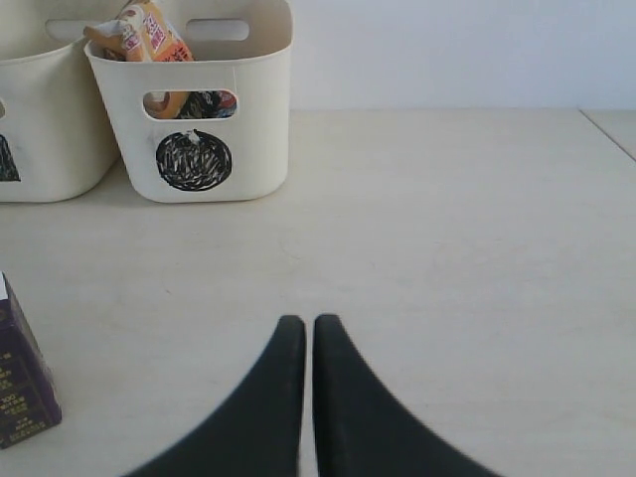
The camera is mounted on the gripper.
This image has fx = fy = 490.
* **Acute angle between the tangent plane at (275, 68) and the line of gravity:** 7 deg
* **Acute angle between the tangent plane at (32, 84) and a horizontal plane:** 84 deg
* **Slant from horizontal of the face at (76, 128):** 83 deg
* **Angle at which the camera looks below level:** 38 deg
